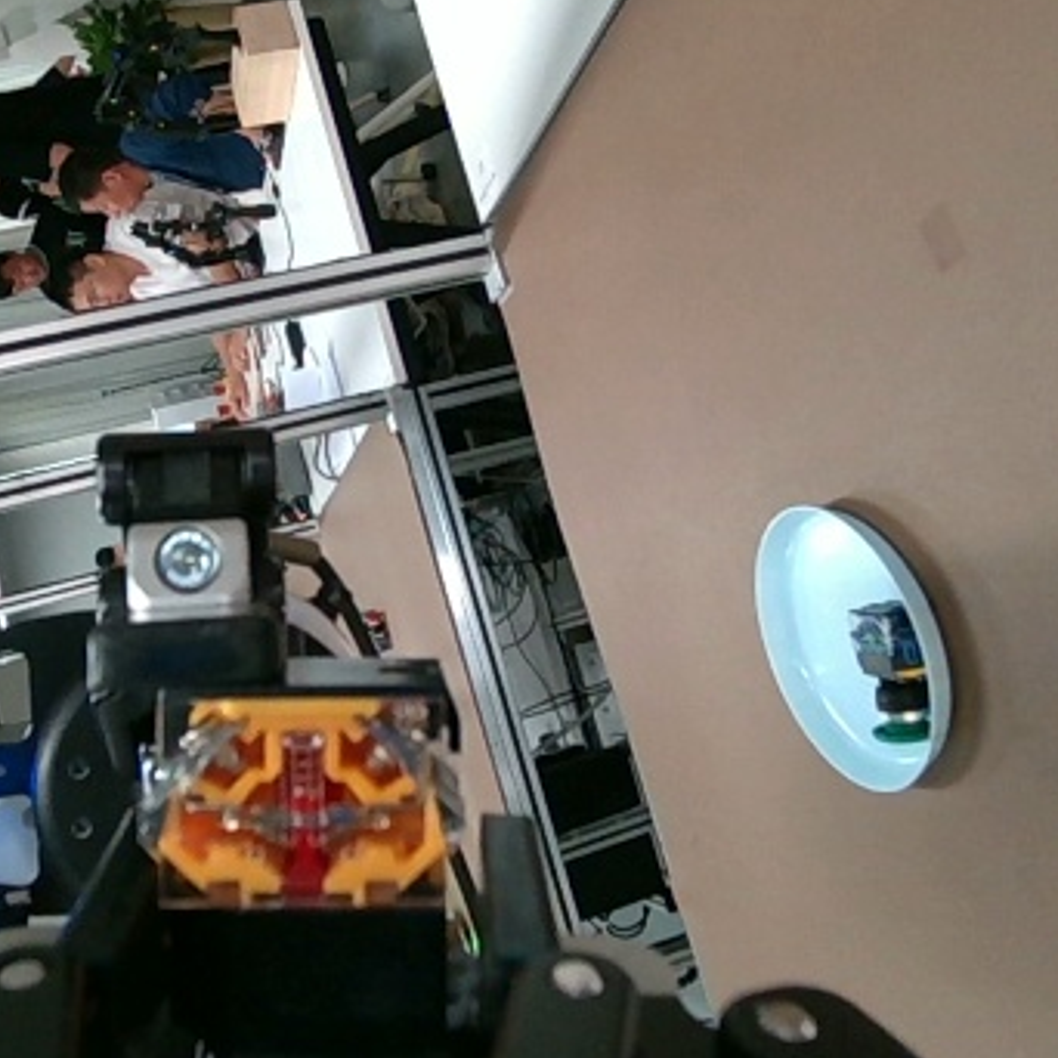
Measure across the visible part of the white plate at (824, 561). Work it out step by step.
Physical size ≈ 18.3 cm
Opposite edges: (787, 510), (920, 776)
Apparent size = √((920 - 787)² + (776 - 510)²) = 297 px
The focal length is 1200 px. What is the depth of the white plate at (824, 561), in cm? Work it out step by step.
Distance from the camera = focal length · physical size / apparent size = 1200 · 18.3 / 297 = 73.9 cm
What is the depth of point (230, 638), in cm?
16.7
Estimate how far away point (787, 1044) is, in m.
0.10
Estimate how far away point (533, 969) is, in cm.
11.7
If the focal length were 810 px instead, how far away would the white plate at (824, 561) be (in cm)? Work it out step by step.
Distance from the camera = focal length · physical size / apparent size = 810 · 18.3 / 297 = 49.9 cm
